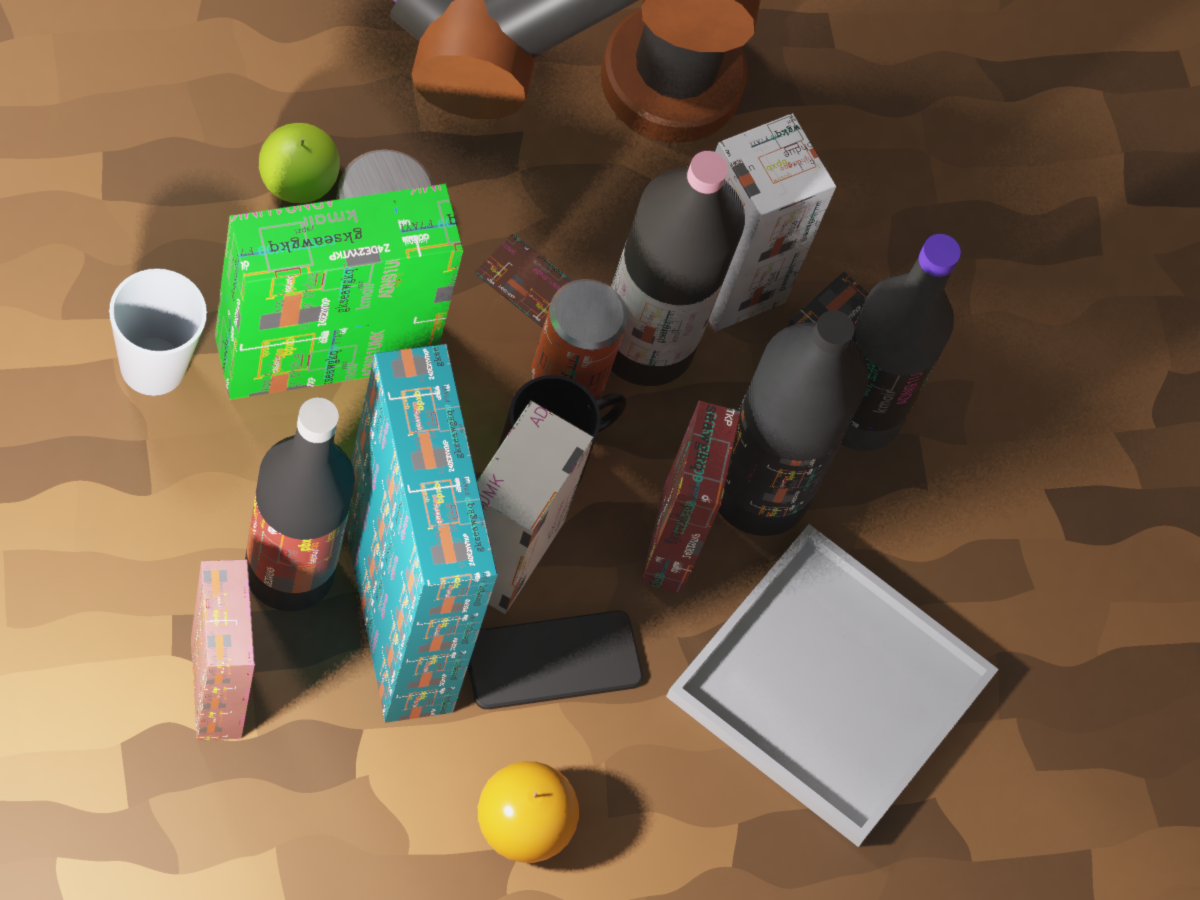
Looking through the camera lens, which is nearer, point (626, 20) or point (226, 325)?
point (226, 325)

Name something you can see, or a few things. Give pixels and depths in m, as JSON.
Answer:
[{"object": "card", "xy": [523, 277], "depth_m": 3.178}, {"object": "bottle", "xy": [902, 342], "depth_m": 2.983}]

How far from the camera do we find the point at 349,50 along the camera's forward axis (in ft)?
10.66

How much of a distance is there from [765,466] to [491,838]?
1.251 feet

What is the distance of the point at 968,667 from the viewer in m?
3.08

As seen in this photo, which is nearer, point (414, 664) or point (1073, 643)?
point (414, 664)

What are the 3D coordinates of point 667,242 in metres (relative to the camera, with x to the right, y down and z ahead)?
(0.055, -0.168, 2.939)

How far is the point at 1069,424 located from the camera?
3.20 meters

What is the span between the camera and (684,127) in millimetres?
3232

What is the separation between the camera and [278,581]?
116.60 inches

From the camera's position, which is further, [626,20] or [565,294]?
[626,20]

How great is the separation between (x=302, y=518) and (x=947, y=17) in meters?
0.88

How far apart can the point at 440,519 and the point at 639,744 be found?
36.2 centimetres

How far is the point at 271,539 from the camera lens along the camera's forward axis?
9.509 feet

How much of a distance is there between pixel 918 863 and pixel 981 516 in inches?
12.83

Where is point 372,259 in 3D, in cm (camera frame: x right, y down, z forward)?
(-18.3, -15.3, 291.8)

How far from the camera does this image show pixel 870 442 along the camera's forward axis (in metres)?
3.14

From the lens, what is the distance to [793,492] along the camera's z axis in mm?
3030
